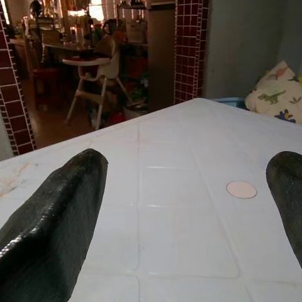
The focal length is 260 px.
Which of the spot at (211, 188) and the spot at (58, 217) is the camera farther from? Return JSON. Answer: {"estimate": "spot at (211, 188)"}
The small round sticker at (241, 190) — depth in cm? Return JSON. Answer: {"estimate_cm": 41.2}
In this picture, how far from the camera is the spot at (195, 286) in cm? Return JSON. Answer: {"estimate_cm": 26.6}
For this photo, is the spot at (94, 281) or the spot at (216, 176) closer to the camera? Return JSON. Answer: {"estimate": "spot at (94, 281)"}
Between the spot at (284, 110) and the spot at (15, 91), which is nearer the lens? Return JSON. Answer: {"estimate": "spot at (15, 91)"}
